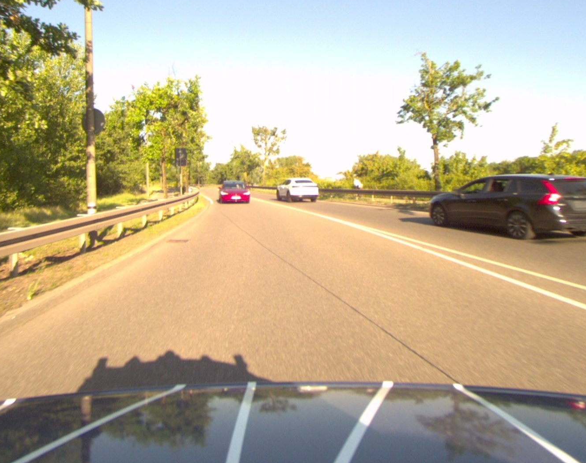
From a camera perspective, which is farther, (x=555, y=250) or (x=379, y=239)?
(x=379, y=239)

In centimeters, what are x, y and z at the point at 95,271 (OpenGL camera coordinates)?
(-341, -67, -673)

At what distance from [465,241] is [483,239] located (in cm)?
55

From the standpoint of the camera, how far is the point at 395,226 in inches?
529

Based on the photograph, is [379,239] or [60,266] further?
[379,239]

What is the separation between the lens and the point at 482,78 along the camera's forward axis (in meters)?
17.1

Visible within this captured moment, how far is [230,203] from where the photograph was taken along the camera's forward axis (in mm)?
25421

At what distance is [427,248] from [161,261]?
227 inches

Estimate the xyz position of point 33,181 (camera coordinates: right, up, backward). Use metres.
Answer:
(-9.75, 1.86, -14.09)

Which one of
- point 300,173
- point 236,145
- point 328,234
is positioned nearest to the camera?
point 328,234

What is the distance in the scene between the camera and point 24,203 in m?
14.1

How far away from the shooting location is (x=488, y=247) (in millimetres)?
9490

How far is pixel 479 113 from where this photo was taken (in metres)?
16.9

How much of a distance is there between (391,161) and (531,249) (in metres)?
26.0

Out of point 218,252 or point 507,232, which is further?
point 507,232

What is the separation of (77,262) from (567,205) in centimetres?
937

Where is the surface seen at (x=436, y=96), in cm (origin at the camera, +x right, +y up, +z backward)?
(648, 620, -1852)

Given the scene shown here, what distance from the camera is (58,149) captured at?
16.3m

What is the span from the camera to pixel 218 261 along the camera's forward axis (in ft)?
26.6

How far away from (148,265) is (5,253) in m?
3.18

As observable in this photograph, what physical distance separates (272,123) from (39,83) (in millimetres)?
39125

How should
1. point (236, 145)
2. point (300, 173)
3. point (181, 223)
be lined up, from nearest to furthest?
point (181, 223)
point (300, 173)
point (236, 145)

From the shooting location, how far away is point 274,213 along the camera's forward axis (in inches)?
733
